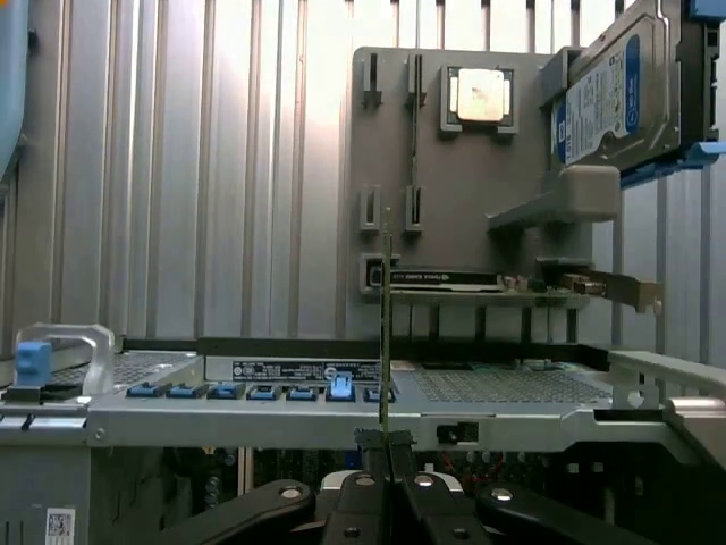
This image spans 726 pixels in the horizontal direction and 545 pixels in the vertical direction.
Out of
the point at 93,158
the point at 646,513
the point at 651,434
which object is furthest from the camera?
the point at 93,158

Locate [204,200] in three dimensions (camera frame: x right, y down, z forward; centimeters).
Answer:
(-13.2, -6.5, 37.4)

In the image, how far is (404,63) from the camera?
377 millimetres

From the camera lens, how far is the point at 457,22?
38.7 centimetres

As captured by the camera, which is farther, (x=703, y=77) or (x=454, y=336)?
(x=454, y=336)

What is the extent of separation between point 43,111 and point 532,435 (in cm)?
43.8

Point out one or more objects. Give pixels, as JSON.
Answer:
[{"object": "ram", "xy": [387, 329]}]

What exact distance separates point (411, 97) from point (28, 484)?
35.3 cm

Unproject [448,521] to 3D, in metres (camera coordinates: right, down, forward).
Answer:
(0.016, 0.045, 0.082)

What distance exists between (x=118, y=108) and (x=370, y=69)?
0.215 m

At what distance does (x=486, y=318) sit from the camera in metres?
0.382

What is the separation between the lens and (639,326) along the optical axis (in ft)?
1.267

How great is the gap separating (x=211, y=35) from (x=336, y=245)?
210 millimetres

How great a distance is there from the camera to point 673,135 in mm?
235

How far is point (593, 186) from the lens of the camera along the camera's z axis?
23.9 centimetres

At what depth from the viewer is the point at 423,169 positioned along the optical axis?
374 millimetres

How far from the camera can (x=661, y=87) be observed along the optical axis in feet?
0.797
